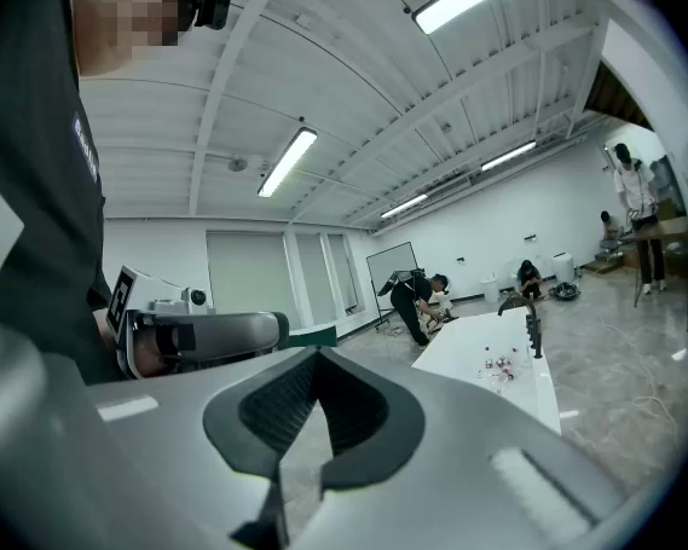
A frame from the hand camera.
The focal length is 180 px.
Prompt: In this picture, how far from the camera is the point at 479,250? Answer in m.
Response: 4.131m, roughly.

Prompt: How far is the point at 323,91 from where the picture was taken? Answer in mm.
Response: It's roughly 1240mm from the lens.

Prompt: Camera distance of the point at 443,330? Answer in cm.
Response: Looks like 158.8cm.

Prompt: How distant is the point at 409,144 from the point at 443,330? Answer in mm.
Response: That's roughly 2619mm.

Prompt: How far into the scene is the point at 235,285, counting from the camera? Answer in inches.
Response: 115.9in, roughly.

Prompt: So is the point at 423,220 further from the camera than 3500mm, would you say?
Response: Yes.

